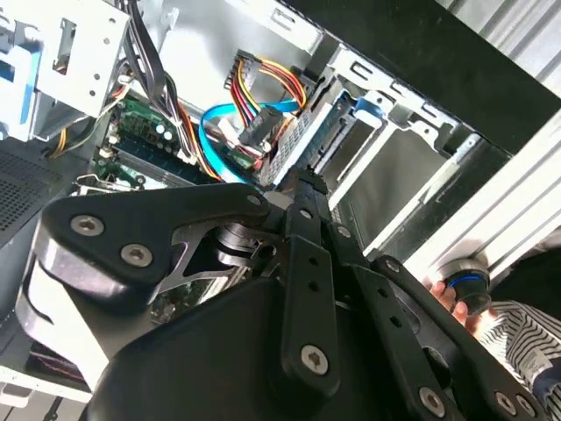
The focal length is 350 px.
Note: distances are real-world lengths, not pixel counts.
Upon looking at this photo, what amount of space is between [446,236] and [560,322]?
0.45m

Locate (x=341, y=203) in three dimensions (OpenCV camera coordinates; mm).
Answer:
(65, -6, 361)

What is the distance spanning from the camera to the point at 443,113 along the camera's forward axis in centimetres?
19.0

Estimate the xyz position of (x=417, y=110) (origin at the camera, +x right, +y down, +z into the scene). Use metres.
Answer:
(0.076, -0.054, 0.190)

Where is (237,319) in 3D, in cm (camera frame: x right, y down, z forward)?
(-0.9, 2.3, 7.3)

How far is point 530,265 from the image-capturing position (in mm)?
722

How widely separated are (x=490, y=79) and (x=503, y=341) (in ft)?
2.73

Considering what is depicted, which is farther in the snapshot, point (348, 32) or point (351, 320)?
point (348, 32)

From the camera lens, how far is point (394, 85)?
18.2cm

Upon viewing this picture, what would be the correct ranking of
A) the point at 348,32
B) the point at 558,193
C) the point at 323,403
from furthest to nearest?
the point at 558,193 > the point at 348,32 > the point at 323,403

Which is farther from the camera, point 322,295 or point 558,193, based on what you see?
point 558,193

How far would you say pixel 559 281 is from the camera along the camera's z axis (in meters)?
0.71

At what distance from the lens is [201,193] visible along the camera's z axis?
101 millimetres

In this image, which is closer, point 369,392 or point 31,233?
point 369,392

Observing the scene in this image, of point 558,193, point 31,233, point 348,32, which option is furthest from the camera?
point 558,193

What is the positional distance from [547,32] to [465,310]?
320 millimetres

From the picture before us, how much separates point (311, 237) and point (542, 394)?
31.31 inches

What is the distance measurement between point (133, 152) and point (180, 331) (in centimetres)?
30.9

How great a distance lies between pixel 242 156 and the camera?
1.045 feet

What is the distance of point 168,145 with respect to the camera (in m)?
0.36

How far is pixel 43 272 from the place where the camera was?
69mm

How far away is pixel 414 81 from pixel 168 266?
0.515 feet

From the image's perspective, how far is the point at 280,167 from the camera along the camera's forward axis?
0.790 feet
